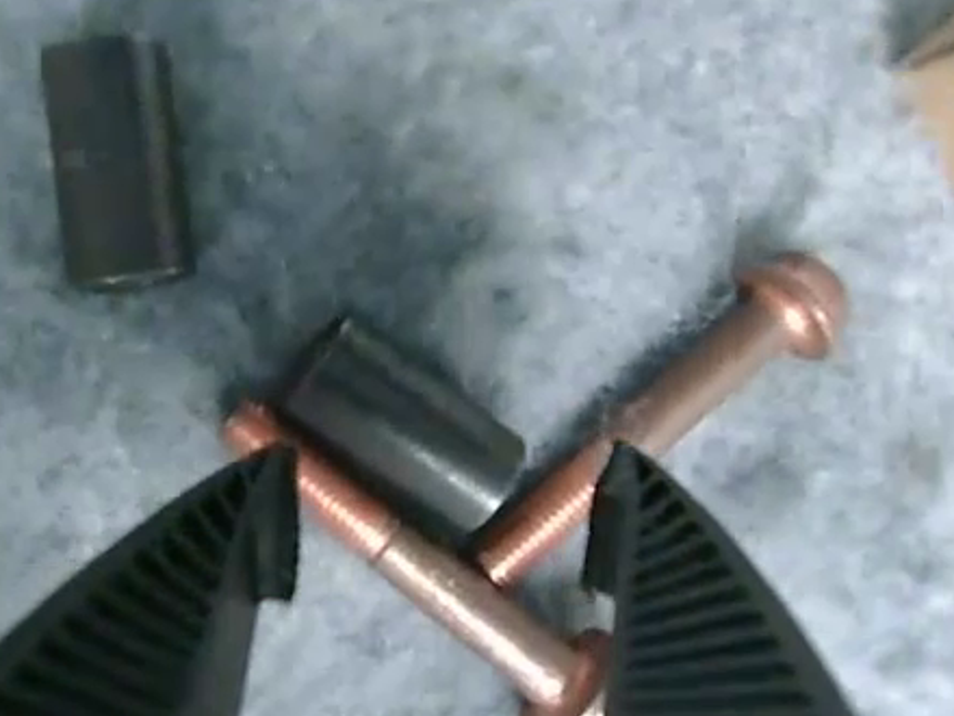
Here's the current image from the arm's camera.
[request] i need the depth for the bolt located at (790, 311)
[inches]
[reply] 6.5 in
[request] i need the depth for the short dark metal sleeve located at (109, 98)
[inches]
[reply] 5.4 in
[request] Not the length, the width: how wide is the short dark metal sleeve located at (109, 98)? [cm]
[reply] 1.7 cm
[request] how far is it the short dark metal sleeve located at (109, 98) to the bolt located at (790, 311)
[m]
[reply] 0.115 m
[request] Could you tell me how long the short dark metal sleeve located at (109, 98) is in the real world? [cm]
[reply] 3.6 cm
